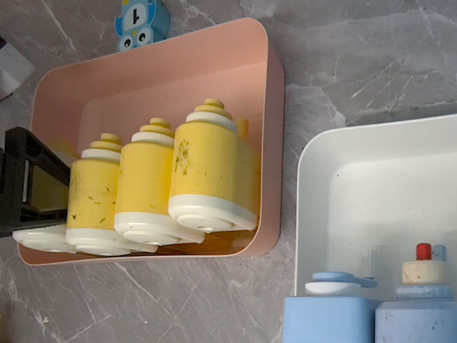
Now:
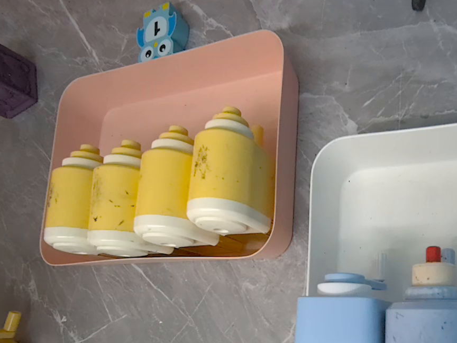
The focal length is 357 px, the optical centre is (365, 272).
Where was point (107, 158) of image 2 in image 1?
[86, 153]
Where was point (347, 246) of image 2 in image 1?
[336, 243]
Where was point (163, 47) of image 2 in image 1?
[142, 36]
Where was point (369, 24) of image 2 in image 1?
[357, 12]
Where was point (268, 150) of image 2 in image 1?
[254, 144]
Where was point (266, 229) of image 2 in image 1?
[252, 226]
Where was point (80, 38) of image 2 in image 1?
[56, 27]
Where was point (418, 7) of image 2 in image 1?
out of view
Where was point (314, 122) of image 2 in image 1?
[301, 114]
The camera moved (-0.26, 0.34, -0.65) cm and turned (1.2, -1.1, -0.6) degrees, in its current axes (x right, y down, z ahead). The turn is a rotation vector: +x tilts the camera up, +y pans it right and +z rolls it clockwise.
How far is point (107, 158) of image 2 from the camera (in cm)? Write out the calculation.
Same point in image 1: (86, 153)
Lens distortion: small, but non-square pixels can throw off triangulation
Estimated depth ≈ 28.1 cm
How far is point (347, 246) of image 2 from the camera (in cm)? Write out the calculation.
Same point in image 1: (336, 243)
Lens distortion: small
Without the rotation = (336, 243) rotated by (-1.2, 1.1, 0.6) degrees = (343, 250)
Shift in x = 343 - 347 = -4 px, too small to triangulate
Estimated depth ≈ 29.8 cm
